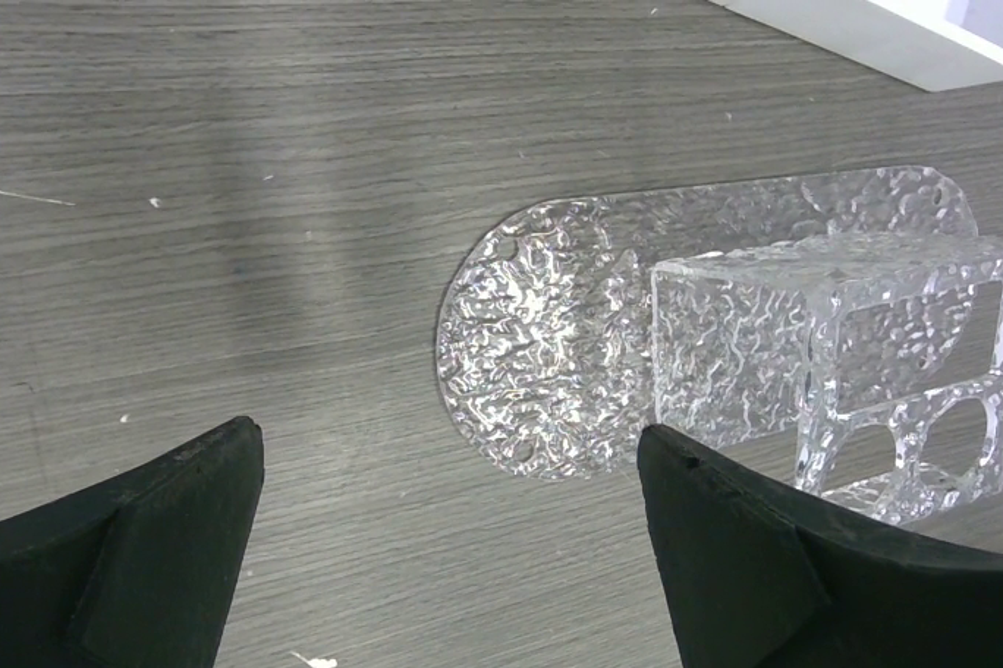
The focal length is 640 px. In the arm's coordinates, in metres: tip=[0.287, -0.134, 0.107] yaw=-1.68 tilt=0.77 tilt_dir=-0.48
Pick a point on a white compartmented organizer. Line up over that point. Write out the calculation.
White compartmented organizer: at (949, 44)
Going straight down, the gripper lands at: (368, 363)
Gap right in the picture ≈ 0.221 m
Gap up in the picture ≈ 0.121 m
Picture right, in the arm's axes = (cos(yaw), sin(yaw)) = (cos(-1.68), sin(-1.68)) = (-0.109, -0.994)
Picture up, in the arm's axes = (-sin(yaw), cos(yaw)) = (0.994, -0.109)
Move = gap right * picture right + gap up * picture up = 0.221 * (-0.109, -0.994) + 0.121 * (0.994, -0.109) = (0.096, -0.233) m
New position = tip + move = (0.287, -0.134) + (0.096, -0.233) = (0.383, -0.367) m
Distance to move = sqrt(0.096^2 + (-0.233)^2) = 0.252 m
Lined up before moving (within 0.02 m)? 0.252 >= 0.02, so no
